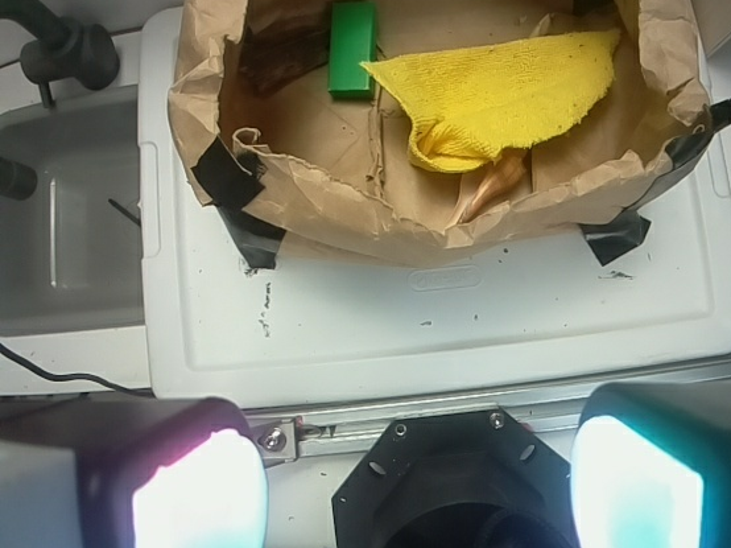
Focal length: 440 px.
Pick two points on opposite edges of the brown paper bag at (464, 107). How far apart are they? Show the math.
Actual span ≈ 22.1 cm
Endpoints: (169, 107), (706, 107)
Span in the image = 706 - 169 = 537 px
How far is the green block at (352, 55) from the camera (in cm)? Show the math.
Actual span ≈ 6.5 cm
Endpoints: (352, 1), (352, 98)
Span in the image = 98 - 1 = 97 px
Distance from the camera = focal length · actual span / span in the image = 440 · 6.5 / 97 = 29.5 cm
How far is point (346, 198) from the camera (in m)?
0.175
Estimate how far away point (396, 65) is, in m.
0.262
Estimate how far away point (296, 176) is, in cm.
17.1
